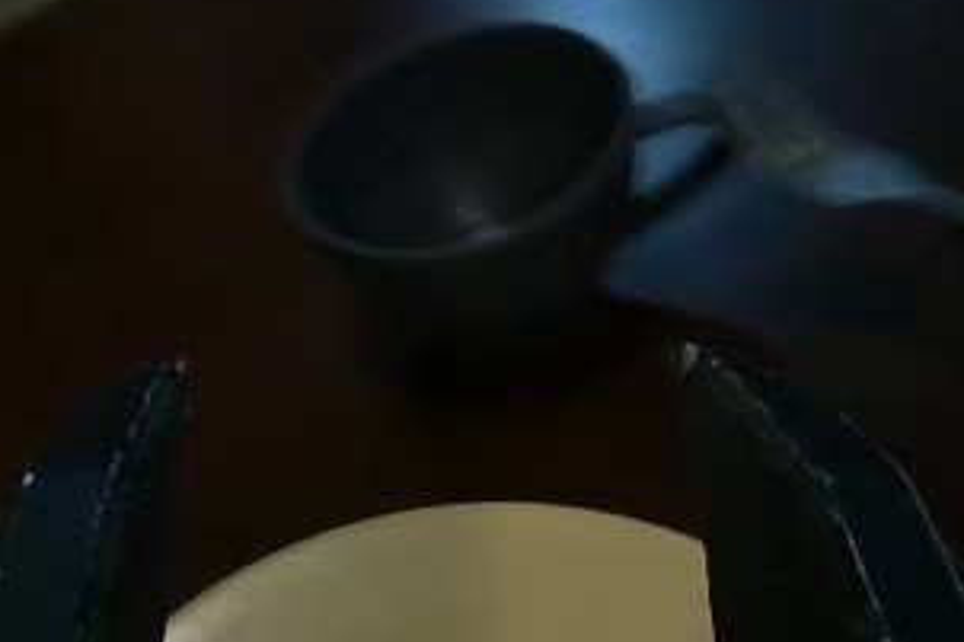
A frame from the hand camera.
**width of the grey cup? Reply in plain English.**
The width of the grey cup is 8.9 centimetres.

**From where this photo was taken, how far away is the grey cup? Reply in plain English.**
The grey cup lies at roughly 37.1 centimetres from the camera.

